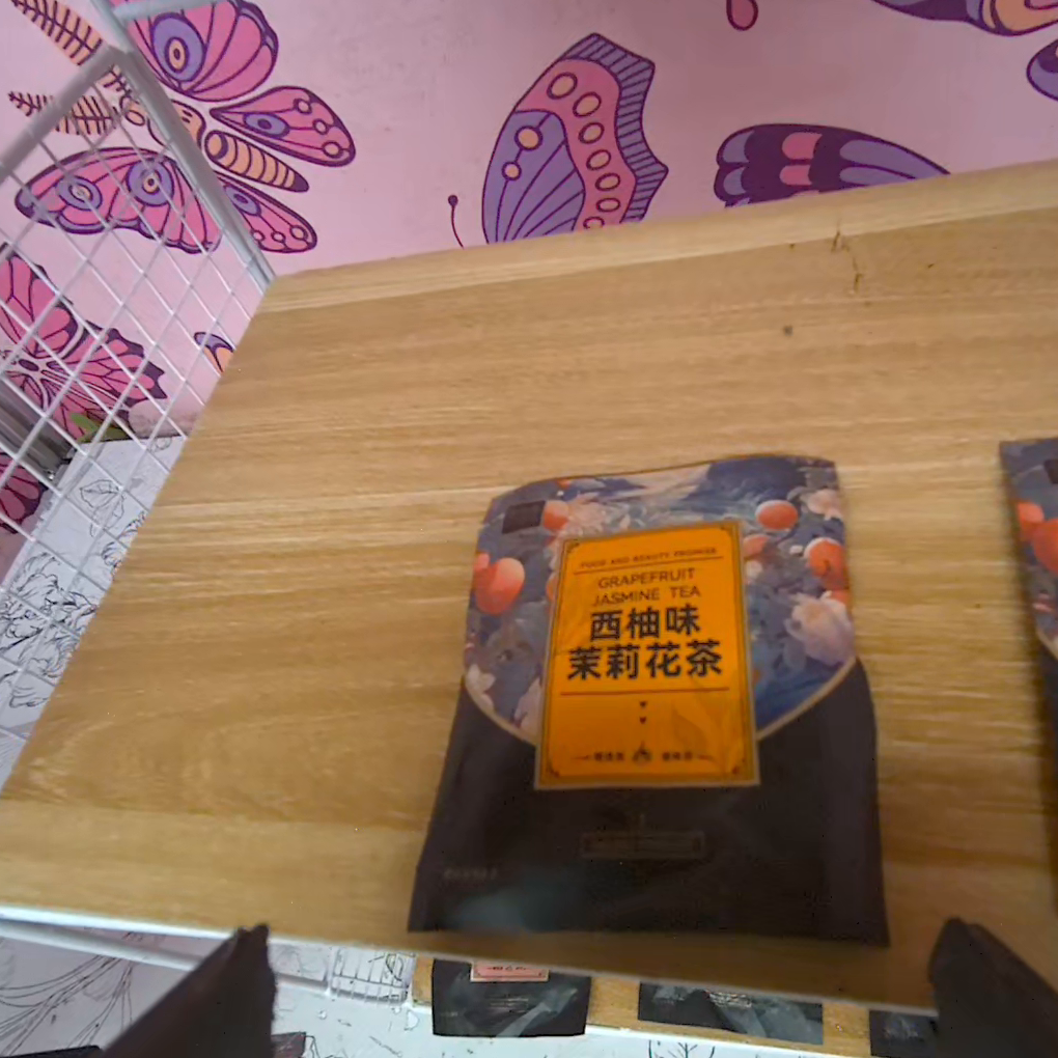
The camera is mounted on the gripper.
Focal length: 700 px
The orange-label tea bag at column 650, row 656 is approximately 1.5 inches in width.
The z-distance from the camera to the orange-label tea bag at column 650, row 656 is 5.2 inches.
